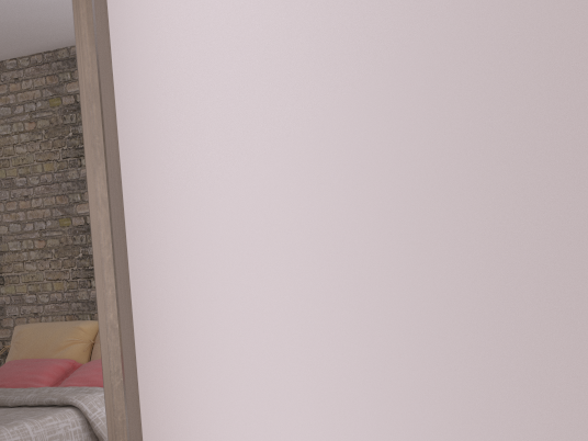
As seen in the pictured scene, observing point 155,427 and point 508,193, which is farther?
point 155,427

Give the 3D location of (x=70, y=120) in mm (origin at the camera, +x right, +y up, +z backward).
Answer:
(-1839, 823, -8105)

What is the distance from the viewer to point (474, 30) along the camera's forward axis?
32 centimetres

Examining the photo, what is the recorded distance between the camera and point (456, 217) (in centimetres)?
35

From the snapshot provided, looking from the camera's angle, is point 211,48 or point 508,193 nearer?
point 508,193

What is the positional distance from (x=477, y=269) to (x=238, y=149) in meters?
0.45

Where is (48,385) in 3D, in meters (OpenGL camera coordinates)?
(-1.86, -1.25, -7.35)

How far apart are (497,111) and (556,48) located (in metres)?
0.04

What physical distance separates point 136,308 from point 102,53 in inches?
24.0

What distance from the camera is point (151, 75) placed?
1382 millimetres

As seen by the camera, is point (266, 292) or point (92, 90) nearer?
point (266, 292)

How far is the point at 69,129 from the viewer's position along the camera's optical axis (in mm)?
8111

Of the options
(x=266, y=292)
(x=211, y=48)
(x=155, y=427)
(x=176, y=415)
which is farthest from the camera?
(x=155, y=427)

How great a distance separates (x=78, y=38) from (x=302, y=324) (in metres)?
3.78

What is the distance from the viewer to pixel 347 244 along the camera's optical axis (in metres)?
0.48

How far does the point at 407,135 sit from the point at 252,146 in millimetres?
323

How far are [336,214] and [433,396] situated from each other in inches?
5.7

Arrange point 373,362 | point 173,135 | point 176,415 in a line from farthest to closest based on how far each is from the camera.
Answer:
point 176,415 → point 173,135 → point 373,362

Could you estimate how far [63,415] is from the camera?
239 inches

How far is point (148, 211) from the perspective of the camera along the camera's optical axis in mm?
1607

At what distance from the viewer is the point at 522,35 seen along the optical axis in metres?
0.29

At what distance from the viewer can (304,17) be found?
1.75ft

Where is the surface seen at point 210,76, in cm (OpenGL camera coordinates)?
(-7, 13, -87)
